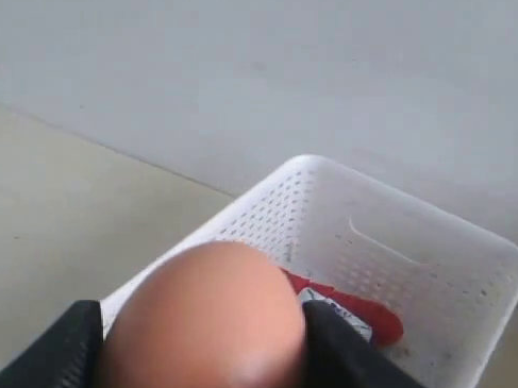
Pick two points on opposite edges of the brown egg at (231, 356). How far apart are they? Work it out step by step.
Actual size ≈ 3.9 cm
Edge pixels: (101, 354), (303, 358)
Apparent size = sqrt((303 - 101)^2 + (358 - 354)^2) = 202 px
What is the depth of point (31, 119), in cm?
54.1
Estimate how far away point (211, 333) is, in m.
0.09
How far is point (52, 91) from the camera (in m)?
0.51
